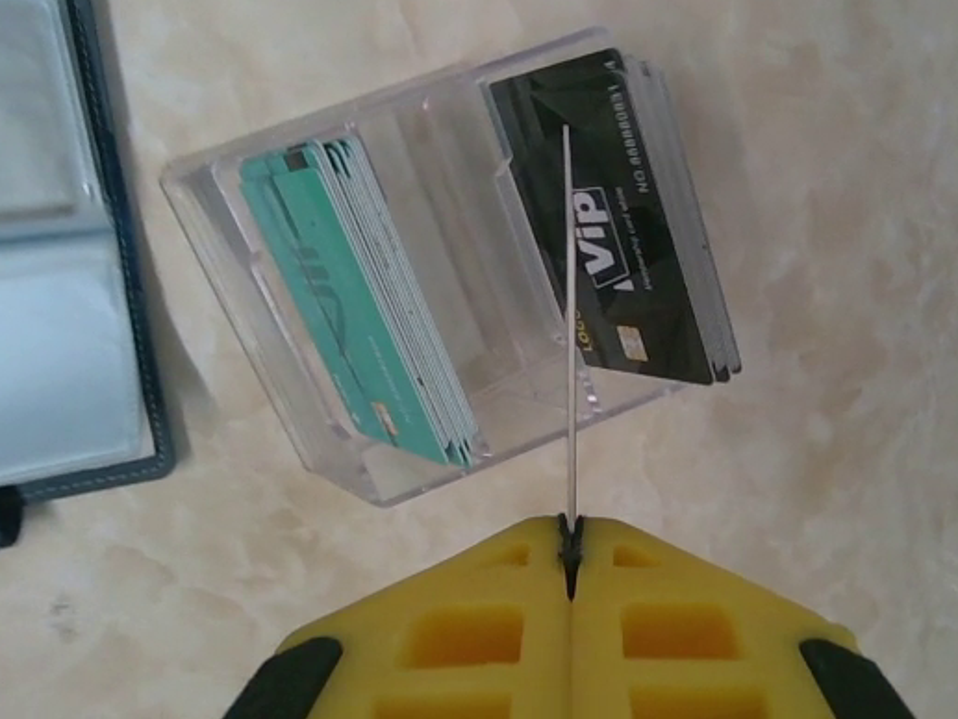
Input: Which way should the dark credit card @ (636, 321) slide to reach the nearer side edge of the photo, left or right?
Output: Right.
Input: Is the card holder @ (73, 212) closer to the right or left edge of the photo?
Output: Left.
Input: Relative to the dark credit card @ (636, 321), is the camera's pointing error a leftward one?
Output: Yes.
